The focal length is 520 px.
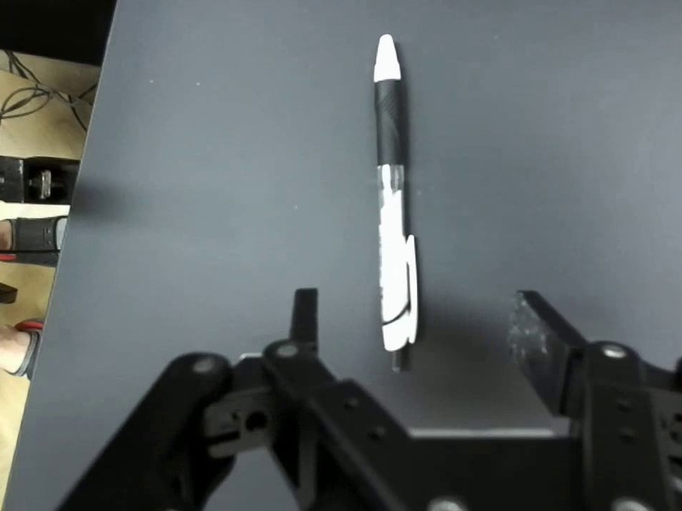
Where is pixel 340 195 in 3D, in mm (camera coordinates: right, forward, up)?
(0, 227, 26)

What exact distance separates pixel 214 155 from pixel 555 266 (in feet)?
0.509

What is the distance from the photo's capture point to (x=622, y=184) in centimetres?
20.0

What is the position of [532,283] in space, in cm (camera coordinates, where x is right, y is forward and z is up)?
(7.6, 20.9, -1.1)

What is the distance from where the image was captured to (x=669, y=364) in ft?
0.650

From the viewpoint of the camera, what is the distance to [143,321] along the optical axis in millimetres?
252

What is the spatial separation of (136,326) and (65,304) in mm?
43

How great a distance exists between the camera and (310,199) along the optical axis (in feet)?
0.757

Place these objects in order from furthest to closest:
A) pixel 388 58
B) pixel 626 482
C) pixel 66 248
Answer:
1. pixel 66 248
2. pixel 388 58
3. pixel 626 482

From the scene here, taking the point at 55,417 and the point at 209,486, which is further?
the point at 55,417

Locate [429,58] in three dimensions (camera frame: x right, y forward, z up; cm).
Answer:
(3.6, 21.7, 8.1)

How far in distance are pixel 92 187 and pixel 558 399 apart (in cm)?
22.9

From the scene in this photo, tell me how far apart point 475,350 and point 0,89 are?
4.160ft

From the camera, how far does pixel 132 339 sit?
0.254 metres

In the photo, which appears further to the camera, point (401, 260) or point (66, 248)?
point (66, 248)

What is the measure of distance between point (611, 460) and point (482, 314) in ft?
0.444

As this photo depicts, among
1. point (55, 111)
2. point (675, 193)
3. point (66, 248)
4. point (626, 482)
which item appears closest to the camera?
point (626, 482)

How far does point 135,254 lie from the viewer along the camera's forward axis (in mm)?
253

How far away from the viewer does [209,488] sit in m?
0.110

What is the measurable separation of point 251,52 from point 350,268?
10.8cm

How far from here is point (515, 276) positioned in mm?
211

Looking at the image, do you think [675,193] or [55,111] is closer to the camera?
[675,193]

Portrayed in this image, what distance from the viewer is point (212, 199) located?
0.242 metres
